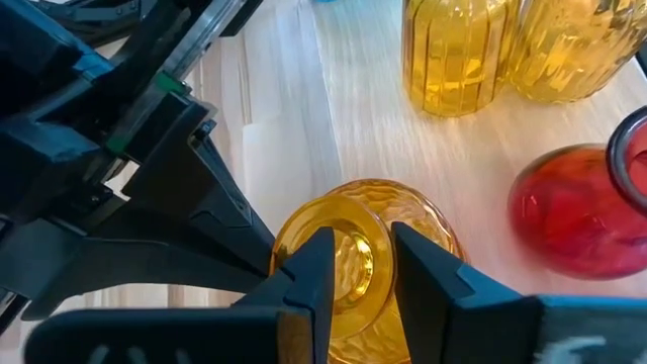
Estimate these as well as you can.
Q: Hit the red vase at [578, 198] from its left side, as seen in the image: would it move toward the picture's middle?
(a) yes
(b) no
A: b
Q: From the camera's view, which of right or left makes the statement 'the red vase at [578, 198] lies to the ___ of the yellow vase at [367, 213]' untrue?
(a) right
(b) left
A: b
